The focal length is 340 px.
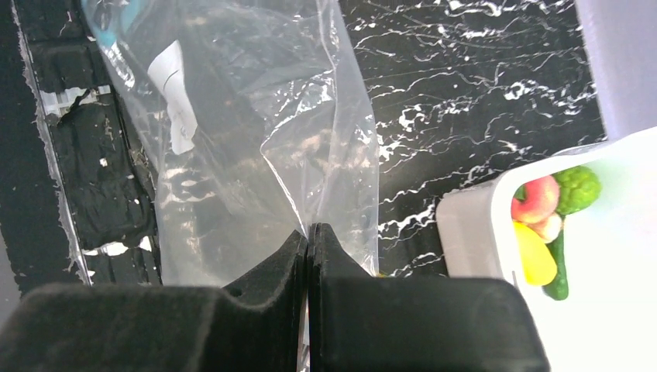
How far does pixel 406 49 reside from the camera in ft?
1.493

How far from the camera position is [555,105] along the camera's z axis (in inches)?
21.11

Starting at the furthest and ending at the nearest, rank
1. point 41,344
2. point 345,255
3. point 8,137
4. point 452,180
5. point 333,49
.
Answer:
point 452,180 → point 333,49 → point 8,137 → point 345,255 → point 41,344

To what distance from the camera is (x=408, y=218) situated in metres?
0.443

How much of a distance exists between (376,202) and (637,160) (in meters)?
0.347

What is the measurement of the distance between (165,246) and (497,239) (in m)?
0.328

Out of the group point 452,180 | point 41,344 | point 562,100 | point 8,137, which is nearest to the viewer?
point 41,344

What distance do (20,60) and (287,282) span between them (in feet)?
1.317

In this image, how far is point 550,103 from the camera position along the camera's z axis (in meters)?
0.532

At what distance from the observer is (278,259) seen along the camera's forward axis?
0.099 meters

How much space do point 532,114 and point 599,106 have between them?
0.504ft

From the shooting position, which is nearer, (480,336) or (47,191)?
(480,336)

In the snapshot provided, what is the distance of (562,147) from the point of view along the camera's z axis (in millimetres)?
536

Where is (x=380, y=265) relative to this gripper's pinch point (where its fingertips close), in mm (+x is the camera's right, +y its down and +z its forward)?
(73, 79, 278)

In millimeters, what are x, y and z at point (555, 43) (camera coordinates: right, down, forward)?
(370, -240, 544)

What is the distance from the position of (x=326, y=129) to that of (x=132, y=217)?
235 millimetres

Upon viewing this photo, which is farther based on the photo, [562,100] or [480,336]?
[562,100]

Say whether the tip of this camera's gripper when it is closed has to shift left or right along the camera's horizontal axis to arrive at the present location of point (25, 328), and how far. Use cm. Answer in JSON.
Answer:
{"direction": "left", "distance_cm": 2.0}

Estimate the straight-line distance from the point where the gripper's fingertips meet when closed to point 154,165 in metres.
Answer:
0.271

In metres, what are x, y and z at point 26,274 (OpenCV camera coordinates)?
(-0.285, 0.080, 0.314)

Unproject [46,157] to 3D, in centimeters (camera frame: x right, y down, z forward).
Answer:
(-27.5, -3.1, 32.4)

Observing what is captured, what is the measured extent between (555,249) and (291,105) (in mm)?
428

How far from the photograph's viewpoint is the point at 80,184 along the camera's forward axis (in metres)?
0.332

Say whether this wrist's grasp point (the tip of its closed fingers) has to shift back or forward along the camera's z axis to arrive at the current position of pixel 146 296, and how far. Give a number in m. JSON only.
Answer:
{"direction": "back", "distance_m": 0.116}

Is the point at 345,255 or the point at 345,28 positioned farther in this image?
the point at 345,28

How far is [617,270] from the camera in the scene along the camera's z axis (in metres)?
0.500

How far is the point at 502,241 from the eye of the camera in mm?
307
